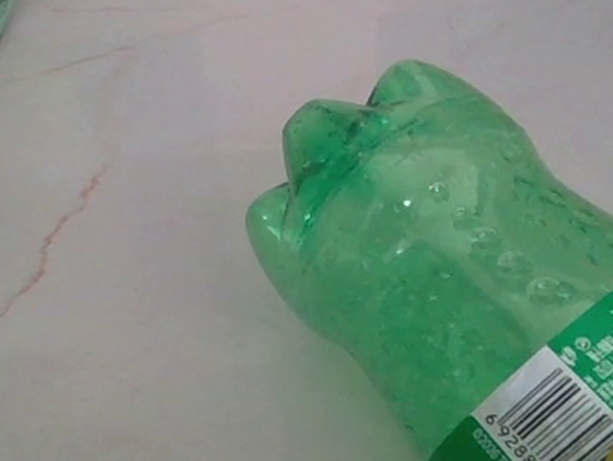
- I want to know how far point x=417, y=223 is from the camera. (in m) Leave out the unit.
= 0.133
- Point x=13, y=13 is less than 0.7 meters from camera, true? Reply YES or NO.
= YES
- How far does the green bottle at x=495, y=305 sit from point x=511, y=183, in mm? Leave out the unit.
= 25
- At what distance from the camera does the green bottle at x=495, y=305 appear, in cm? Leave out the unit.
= 12.5
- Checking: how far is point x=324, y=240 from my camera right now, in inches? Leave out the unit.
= 5.7
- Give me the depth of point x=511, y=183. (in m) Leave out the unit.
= 0.137
